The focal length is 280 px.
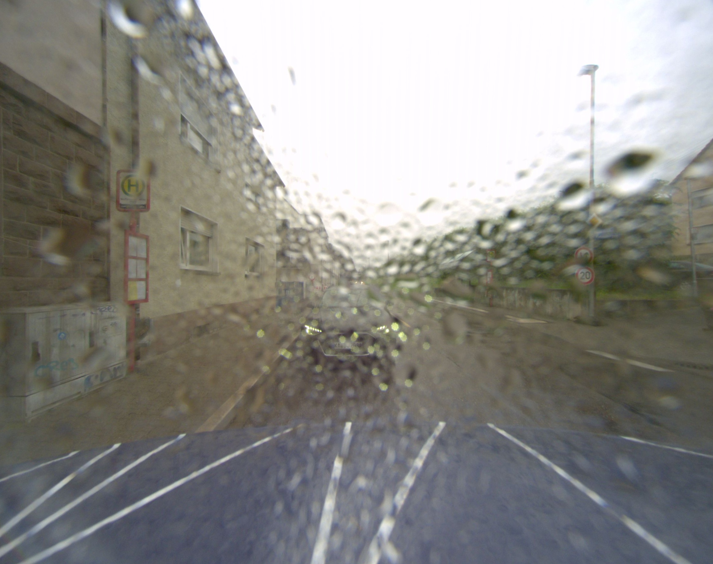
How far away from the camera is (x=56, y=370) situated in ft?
9.71

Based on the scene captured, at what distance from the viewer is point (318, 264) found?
30380 mm

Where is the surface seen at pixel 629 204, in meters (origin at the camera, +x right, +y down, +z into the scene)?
(9.24, -2.61, 9.69)

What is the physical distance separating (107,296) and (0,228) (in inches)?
57.3

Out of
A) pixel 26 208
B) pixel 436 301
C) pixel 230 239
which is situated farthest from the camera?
pixel 436 301

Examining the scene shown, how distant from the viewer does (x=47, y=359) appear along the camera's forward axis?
2.88 metres

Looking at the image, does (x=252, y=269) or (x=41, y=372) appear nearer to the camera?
(x=41, y=372)

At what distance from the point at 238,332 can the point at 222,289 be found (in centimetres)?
138

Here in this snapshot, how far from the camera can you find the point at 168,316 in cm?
549

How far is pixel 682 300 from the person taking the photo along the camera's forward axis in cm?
938

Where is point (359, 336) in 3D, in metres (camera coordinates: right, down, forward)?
(0.03, 0.94, 4.76)

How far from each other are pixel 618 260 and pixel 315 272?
80.6 ft

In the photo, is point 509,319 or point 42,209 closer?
point 42,209

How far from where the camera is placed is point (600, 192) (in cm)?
1033

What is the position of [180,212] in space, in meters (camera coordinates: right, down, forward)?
(-3.82, -1.49, 5.91)

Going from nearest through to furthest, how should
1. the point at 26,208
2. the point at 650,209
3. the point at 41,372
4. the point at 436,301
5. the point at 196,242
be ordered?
the point at 41,372
the point at 26,208
the point at 196,242
the point at 650,209
the point at 436,301

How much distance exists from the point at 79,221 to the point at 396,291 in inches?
1270

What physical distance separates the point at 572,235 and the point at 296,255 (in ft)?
75.5

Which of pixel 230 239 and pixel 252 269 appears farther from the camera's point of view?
pixel 252 269

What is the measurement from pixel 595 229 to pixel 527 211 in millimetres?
6778

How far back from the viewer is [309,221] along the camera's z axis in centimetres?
3137

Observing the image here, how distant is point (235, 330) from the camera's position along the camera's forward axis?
8518 mm

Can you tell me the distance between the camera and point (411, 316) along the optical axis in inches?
509
